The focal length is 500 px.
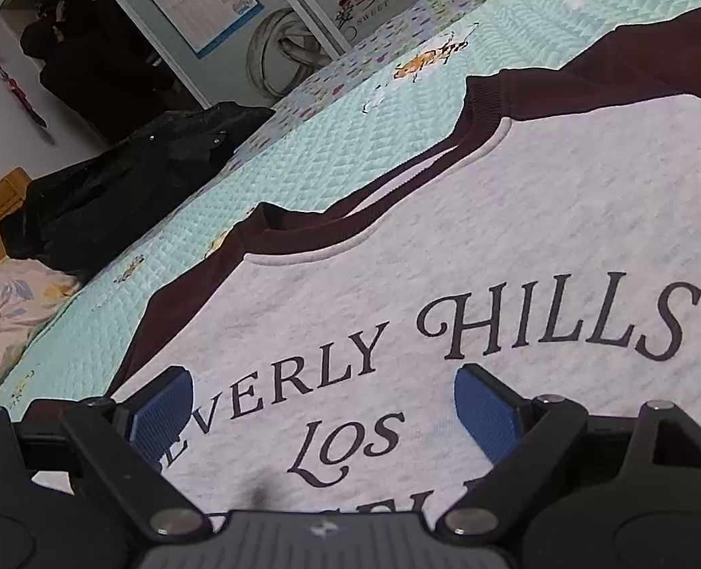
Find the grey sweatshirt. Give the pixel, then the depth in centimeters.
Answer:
[561, 222], 15.2 centimeters

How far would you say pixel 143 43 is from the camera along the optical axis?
224.4cm

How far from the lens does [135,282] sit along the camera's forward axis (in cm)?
67.6

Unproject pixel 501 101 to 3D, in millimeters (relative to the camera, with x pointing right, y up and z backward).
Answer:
(82, 97, -248)

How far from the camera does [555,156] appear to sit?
0.582 ft

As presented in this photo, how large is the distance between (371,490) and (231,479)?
0.169 ft

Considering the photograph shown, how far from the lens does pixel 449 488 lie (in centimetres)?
10.6

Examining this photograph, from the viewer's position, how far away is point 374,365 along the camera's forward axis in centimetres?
15.7

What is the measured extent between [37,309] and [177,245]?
0.732m

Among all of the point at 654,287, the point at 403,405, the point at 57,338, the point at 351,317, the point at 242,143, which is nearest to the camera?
the point at 654,287

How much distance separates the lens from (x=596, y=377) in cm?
10.6

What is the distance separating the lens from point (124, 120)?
242.6 cm

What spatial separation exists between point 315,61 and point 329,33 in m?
0.152

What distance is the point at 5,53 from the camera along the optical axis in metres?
2.037

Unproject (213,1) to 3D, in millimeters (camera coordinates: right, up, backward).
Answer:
(-641, 1342, -2056)

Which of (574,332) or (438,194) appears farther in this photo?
(438,194)

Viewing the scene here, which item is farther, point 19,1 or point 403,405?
point 19,1

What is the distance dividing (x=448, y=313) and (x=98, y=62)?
2.685 meters
